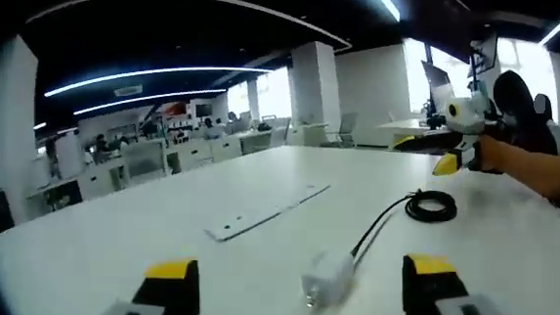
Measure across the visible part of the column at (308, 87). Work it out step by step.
Physical span ≈ 104.0 cm
Edge pixels: (292, 89), (337, 84)
Apparent span = √((337 - 292)² + (89 - 84)²) = 45 px
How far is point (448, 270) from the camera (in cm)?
6.5
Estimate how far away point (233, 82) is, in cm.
601.3
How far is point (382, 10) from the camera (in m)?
2.756
